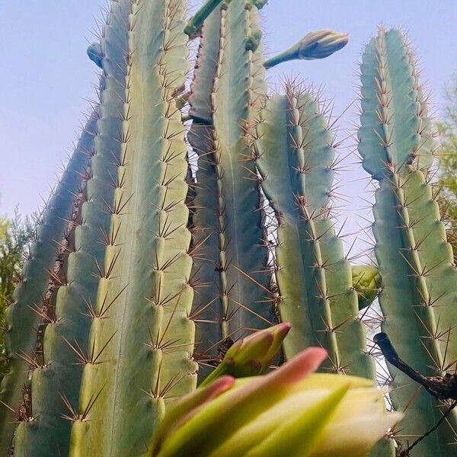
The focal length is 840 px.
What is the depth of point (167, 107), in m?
1.177
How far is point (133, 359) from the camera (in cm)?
95.5
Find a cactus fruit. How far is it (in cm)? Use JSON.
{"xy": [366, 283], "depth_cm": 122.0}
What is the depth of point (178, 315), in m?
0.992
